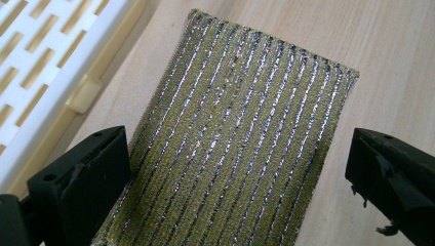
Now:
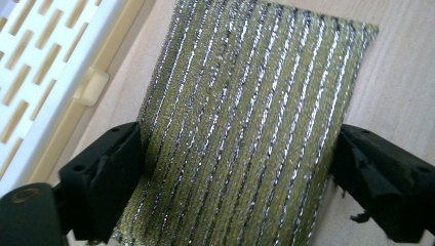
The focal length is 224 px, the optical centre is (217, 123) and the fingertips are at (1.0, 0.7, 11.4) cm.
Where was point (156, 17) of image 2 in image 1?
[153, 31]
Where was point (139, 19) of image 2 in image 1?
[135, 31]
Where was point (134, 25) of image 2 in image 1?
[130, 36]
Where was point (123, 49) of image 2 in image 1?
[118, 59]
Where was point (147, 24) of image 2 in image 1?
[143, 36]
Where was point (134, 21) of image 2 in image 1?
[131, 32]
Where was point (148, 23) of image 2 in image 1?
[144, 35]
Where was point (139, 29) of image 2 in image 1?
[135, 40]
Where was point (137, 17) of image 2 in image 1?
[134, 29]
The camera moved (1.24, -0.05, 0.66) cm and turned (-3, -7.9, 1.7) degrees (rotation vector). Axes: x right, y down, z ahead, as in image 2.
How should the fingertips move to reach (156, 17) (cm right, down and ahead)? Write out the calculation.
Match in image 1: (153, 31)
Lens distortion: small
Corrected for the turn = (153, 31) rotated by (3, 7.9, -1.7) degrees = (181, 22)
Shift in x = 181 - 156 = 25 px
Pixels from centre = 181 - 217 = -36 px
Depth = (focal length · move right - pixels from centre · move ahead) / shift = (224 · 1.24 - (-36) · 0.66) / 25 = (277.76 - (-23.76)) / 25 = 301.52 / 25 = 12.1 cm
Right of the camera = (x - centre x) · depth / focal length = (156 - 217) · 12.1 / 224 = -3.3 cm
Down from the camera = (y - centre y) · depth / focal length = (17 - 123) · 12.1 / 224 = -5.7 cm
From the fingertips = (right, down, depth) - fingertips = (-3.3, -5.7, 12.1) - (1.0, 0.7, 11.4) = (-4.3, -6.4, 0.7) cm
Between the fingers? no
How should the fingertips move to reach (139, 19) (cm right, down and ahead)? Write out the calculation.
Match in image 1: (135, 31)
Lens distortion: small
Corrected for the turn = (135, 31) rotated by (3, 7.9, -1.7) degrees = (164, 23)
Shift in x = 164 - 139 = 25 px
Pixels from centre = 164 - 217 = -53 px
Depth = (focal length · move right - pixels from centre · move ahead) / shift = (224 · 1.24 - (-53) · 0.66) / 25 = (277.76 - (-34.98)) / 25 = 312.74 / 25 = 12.5 cm
Right of the camera = (x - centre x) · depth / focal length = (139 - 217) · 12.5 / 224 = -4.4 cm
Down from the camera = (y - centre y) · depth / focal length = (19 - 123) · 12.5 / 224 = -5.8 cm
From the fingertips = (right, down, depth) - fingertips = (-4.4, -5.8, 12.5) - (1.0, 0.7, 11.4) = (-5.4, -6.5, 1.1) cm
Between the fingers? no
